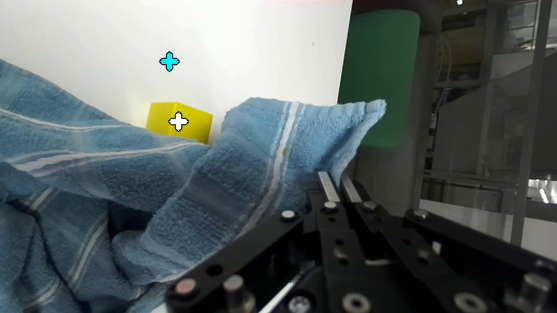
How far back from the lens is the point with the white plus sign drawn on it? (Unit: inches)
11.6 inches.
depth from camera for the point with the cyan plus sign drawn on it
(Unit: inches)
13.2 inches.
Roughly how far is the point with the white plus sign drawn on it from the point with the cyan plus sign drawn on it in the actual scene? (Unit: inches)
3.4 inches.
